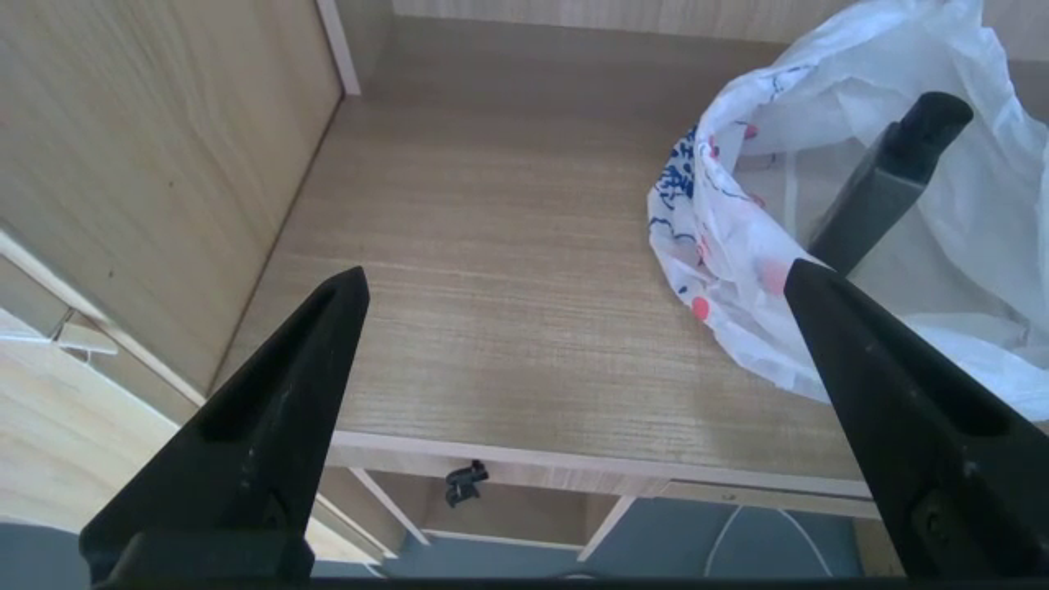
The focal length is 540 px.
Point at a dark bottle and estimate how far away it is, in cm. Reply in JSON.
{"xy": [890, 177], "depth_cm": 32.6}
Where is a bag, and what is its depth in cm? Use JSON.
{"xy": [953, 271], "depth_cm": 40.2}
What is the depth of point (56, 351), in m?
0.238
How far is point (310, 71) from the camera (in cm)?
41.4
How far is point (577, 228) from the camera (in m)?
0.410
